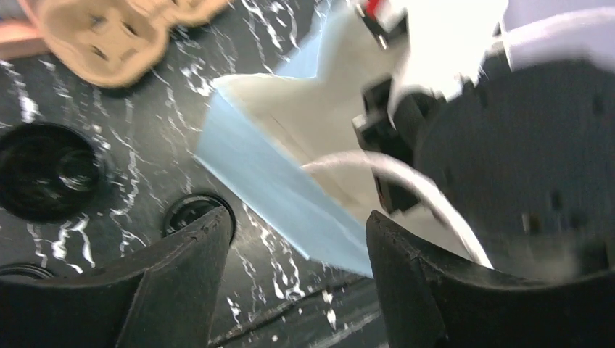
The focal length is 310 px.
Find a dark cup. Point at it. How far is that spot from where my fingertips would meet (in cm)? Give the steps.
Where the fingertips would meet: at (296, 214), depth ~ 14.9 cm
Dark cup: at (56, 170), depth ~ 33.9 cm
Forward = object depth - fingertip depth = 33.9 - 14.9 = 19.0 cm
Right of the fingertips ~ -26.6 cm
Down from the fingertips ~ -2.5 cm
Distance = sqrt(forward**2 + right**2 + down**2) = sqrt(19.0**2 + (-26.6)**2 + (-2.5)**2) = 32.8 cm
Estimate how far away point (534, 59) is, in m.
0.08
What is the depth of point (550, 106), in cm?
7.9
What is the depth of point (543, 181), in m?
0.07
